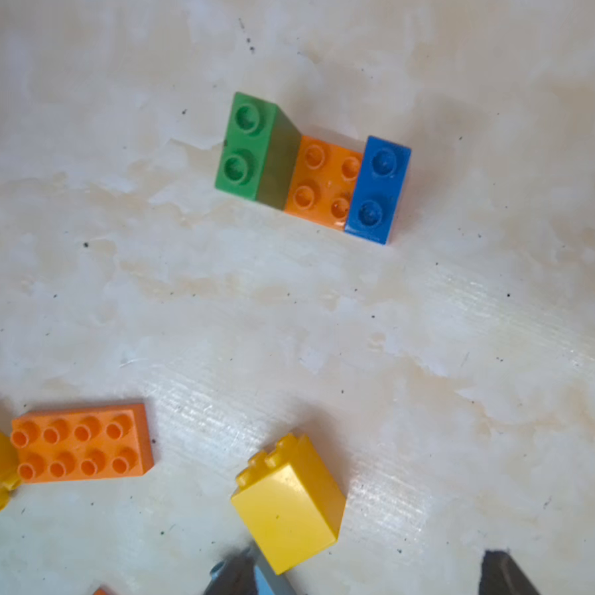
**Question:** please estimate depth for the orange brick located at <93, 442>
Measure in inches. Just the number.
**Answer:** 8.5

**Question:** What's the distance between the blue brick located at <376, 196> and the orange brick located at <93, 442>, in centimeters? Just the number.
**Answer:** 17.7

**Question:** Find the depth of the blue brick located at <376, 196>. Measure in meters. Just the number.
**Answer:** 0.155

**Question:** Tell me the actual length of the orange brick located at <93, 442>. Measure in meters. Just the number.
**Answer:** 0.067

